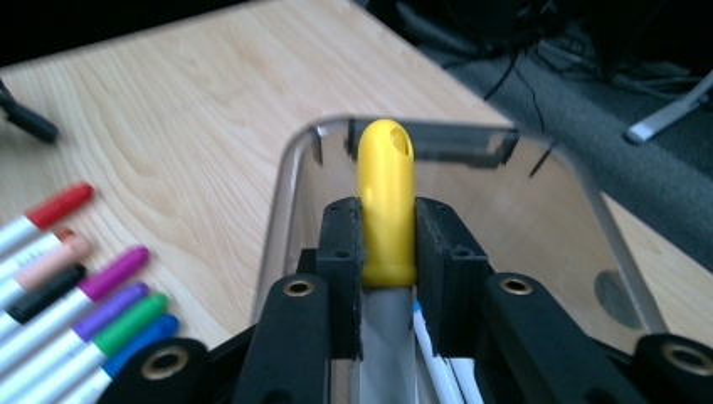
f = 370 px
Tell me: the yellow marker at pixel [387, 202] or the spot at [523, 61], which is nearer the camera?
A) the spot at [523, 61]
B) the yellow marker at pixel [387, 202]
B) the yellow marker at pixel [387, 202]
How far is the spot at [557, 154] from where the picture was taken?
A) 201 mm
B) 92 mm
A) 201 mm
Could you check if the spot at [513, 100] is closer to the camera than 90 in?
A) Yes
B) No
A) Yes
